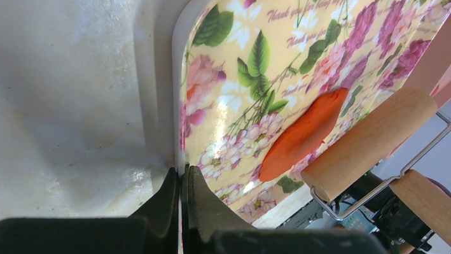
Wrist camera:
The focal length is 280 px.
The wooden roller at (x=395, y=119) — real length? 0.114 metres
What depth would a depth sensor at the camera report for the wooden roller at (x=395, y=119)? 0.211 metres
